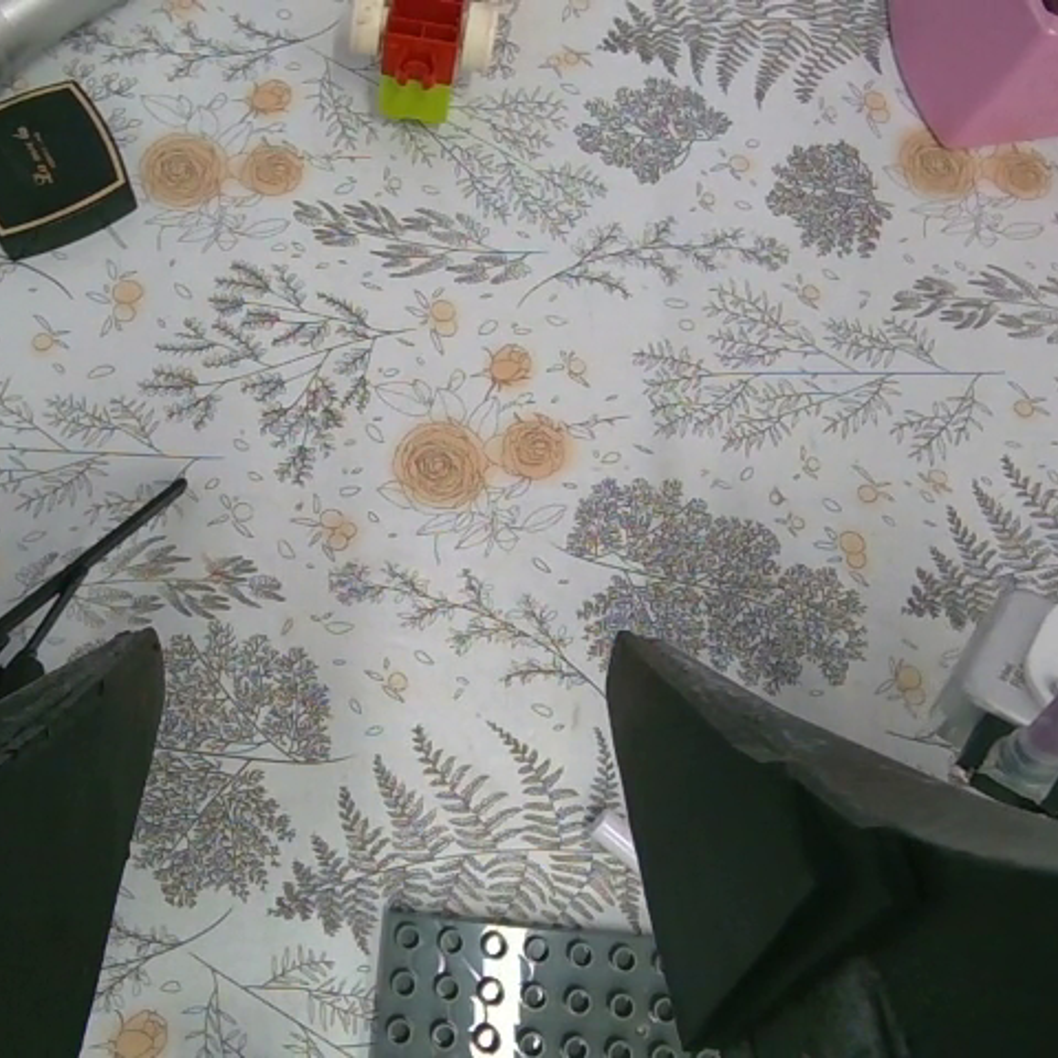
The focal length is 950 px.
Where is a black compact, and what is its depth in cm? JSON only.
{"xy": [40, 166], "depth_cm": 40.8}
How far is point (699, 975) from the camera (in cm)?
10.4
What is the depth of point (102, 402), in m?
0.403
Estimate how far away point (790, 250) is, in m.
0.437
